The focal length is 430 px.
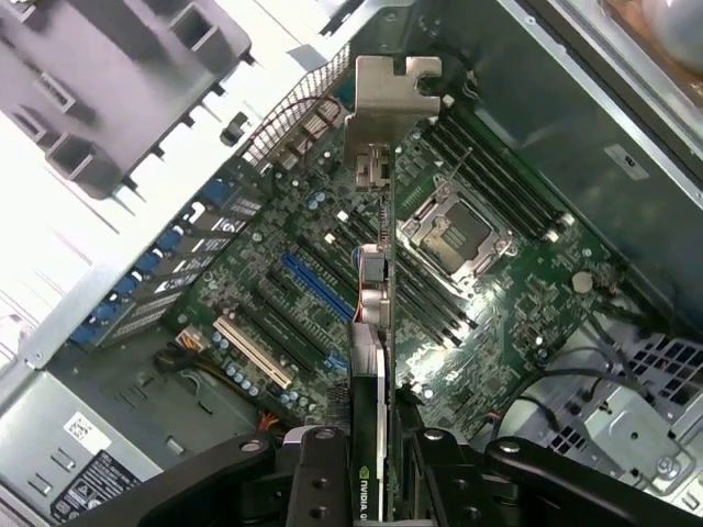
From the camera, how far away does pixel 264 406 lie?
38.0cm

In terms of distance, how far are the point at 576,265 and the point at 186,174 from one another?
33.9cm

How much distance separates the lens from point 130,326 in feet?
1.02

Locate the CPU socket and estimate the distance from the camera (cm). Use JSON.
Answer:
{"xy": [456, 231], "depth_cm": 38.6}

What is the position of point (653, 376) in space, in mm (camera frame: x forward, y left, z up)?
(371, -263, -93)

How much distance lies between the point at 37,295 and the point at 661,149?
1.661 ft

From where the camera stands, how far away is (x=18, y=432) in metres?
0.24

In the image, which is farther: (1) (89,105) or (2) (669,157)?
(1) (89,105)

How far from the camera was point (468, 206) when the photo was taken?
1.257ft

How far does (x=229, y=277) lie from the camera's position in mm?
388

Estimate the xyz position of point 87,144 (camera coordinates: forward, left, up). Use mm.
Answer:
(373, 229, 108)

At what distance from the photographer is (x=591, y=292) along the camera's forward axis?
15.55 inches

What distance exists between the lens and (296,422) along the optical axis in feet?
1.28

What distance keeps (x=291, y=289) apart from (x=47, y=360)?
7.53 inches

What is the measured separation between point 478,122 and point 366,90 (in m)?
0.30

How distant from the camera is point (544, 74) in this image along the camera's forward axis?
0.26 meters

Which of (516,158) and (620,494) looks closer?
(620,494)

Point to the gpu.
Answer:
(372, 318)

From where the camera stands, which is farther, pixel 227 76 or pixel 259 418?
pixel 227 76
